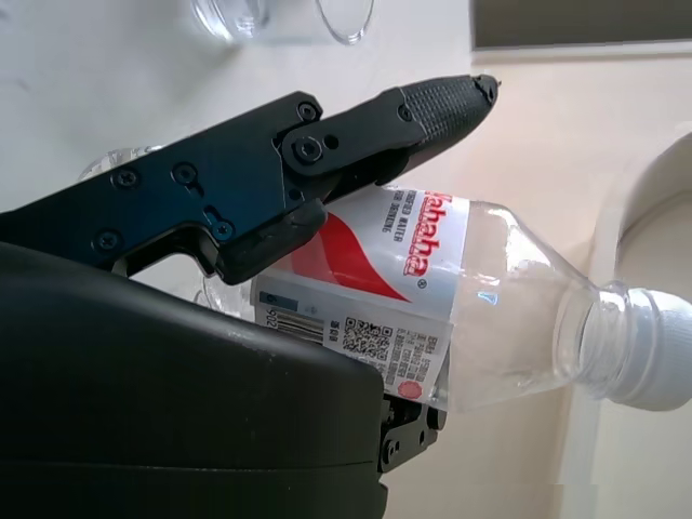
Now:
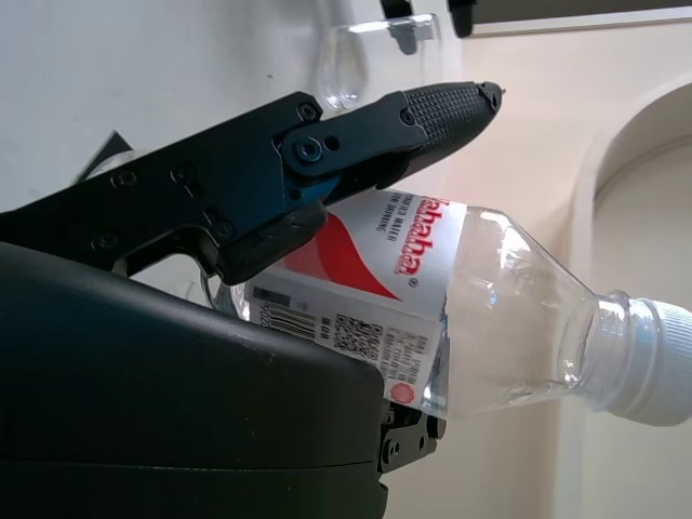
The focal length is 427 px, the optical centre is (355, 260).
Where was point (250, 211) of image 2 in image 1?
moved
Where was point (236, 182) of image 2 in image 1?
moved
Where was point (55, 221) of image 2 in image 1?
on the gripper
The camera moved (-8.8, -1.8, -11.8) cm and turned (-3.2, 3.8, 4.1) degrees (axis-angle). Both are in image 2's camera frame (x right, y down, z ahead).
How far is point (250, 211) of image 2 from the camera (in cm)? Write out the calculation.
Match in image 1: it moved, so can't triangulate
Estimated depth ≈ 7.8 cm
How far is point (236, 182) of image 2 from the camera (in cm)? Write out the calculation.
Match in image 1: it moved, so can't triangulate
Estimated depth ≈ 7.8 cm
